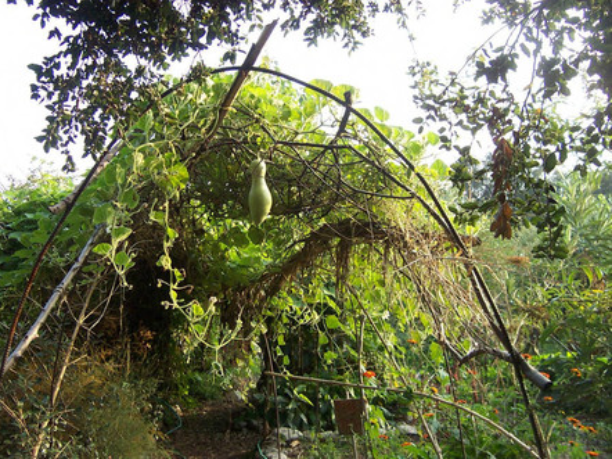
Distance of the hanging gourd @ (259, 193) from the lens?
The hanging gourd @ (259, 193) appears at a camera distance of 2.72 meters.
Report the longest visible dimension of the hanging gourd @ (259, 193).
The longest side of the hanging gourd @ (259, 193) is approximately 0.27 meters.
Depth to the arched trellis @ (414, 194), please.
The distance between the lens and the arched trellis @ (414, 194) is 2.99 meters.
